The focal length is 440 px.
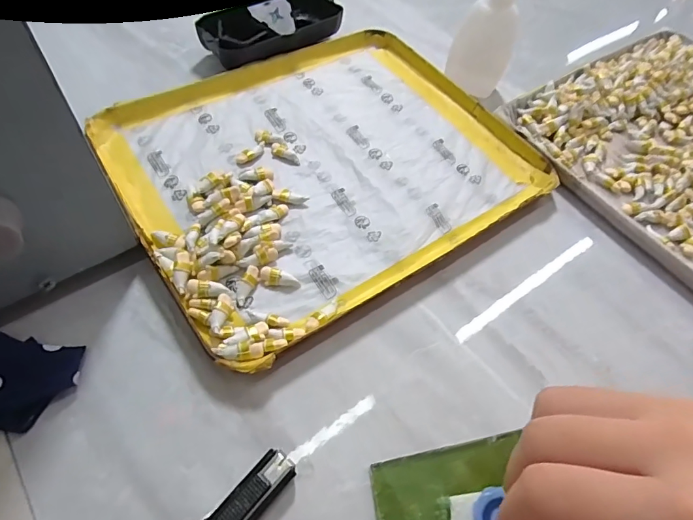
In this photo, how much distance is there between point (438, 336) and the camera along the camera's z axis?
0.235 meters

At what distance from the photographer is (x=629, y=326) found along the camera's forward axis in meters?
0.252

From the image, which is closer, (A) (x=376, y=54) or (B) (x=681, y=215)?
(B) (x=681, y=215)

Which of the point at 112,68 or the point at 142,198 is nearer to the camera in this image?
the point at 142,198

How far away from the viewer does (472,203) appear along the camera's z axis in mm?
281

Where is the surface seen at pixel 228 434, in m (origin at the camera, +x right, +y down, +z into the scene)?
(-0.053, 0.079, 0.198)

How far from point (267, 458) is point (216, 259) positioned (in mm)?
101

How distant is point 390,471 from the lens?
19.4 cm

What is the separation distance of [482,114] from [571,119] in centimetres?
6.3

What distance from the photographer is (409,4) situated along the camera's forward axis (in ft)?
1.363

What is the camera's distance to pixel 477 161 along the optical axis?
0.303m

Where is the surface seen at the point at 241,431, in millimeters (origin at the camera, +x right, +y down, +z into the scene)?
(-48, 78, 199)

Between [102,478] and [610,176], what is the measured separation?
0.342 meters

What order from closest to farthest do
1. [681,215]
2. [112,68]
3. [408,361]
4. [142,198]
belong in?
[408,361] < [142,198] < [681,215] < [112,68]

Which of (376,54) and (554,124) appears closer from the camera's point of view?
(554,124)

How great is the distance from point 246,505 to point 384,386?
0.081 m

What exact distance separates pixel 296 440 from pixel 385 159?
0.186 m

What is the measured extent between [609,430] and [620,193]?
213mm

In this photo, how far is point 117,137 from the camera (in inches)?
10.97

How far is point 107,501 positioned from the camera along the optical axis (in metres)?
0.178

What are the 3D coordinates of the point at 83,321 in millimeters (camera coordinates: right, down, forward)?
(-131, 31, 217)

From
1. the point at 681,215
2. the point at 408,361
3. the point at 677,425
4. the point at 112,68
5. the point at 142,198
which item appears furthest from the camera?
the point at 112,68

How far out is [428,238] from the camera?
0.265 meters
